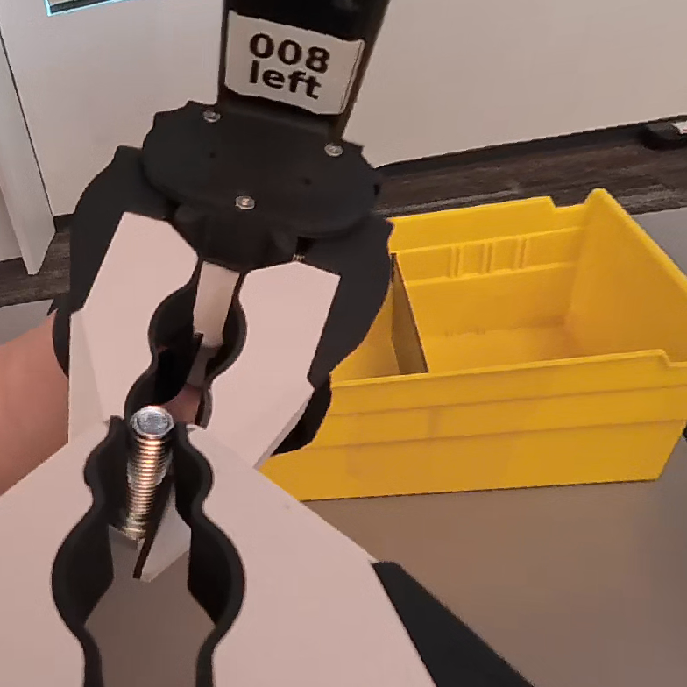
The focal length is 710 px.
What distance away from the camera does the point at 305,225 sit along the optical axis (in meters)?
0.216

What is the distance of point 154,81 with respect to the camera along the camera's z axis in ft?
9.000

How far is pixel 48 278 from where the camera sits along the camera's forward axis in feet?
8.395

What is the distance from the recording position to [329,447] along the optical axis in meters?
0.444

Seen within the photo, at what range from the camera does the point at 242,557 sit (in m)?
0.092

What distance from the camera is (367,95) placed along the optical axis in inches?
114.27

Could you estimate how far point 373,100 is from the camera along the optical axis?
2923mm

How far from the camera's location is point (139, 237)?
20.0 centimetres
